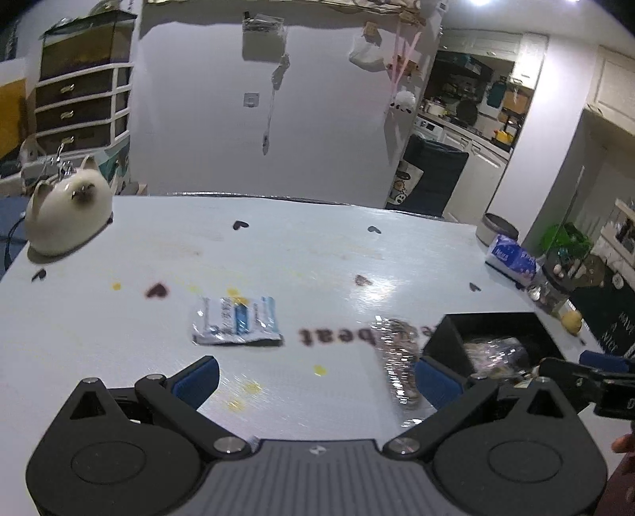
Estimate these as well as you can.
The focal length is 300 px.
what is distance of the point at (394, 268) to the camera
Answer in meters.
Approximately 0.493 meters.
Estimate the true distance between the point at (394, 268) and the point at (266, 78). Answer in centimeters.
roughly 88.6 centimeters
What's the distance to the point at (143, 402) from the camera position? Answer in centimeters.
Its depth is about 7.8 centimeters.
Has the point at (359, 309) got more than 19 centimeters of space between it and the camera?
yes
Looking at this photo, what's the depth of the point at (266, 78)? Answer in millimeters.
Roughly 871 millimeters from the viewpoint.
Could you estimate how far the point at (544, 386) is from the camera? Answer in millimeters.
Maybe 79 millimeters.
